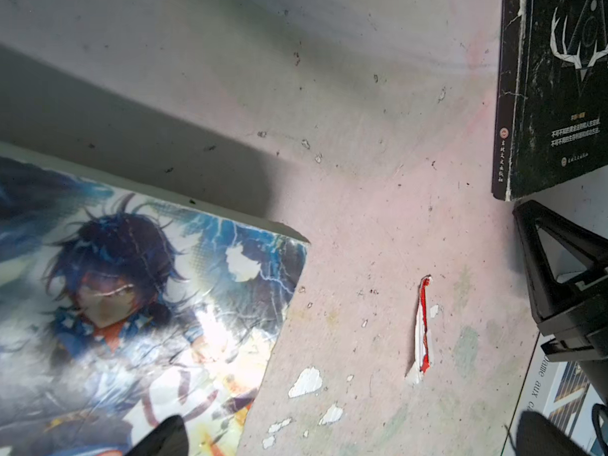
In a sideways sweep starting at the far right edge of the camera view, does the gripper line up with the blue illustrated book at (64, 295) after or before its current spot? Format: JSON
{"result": "after"}
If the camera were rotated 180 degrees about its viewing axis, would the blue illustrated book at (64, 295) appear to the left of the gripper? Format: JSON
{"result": "no"}
